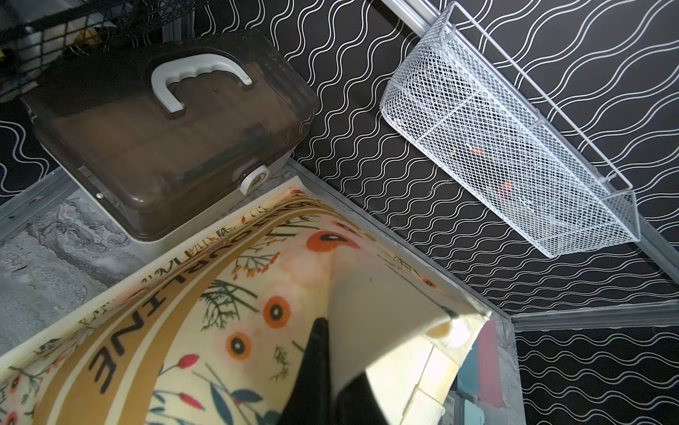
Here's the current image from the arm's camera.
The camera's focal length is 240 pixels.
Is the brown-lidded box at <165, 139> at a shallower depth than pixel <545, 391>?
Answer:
Yes
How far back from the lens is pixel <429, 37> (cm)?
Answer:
28.5 centimeters
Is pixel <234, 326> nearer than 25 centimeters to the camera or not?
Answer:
Yes
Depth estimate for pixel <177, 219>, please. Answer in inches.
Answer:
11.6 inches
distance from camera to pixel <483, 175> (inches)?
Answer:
13.5 inches
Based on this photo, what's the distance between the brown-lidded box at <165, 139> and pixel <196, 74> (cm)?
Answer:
11.0 centimeters
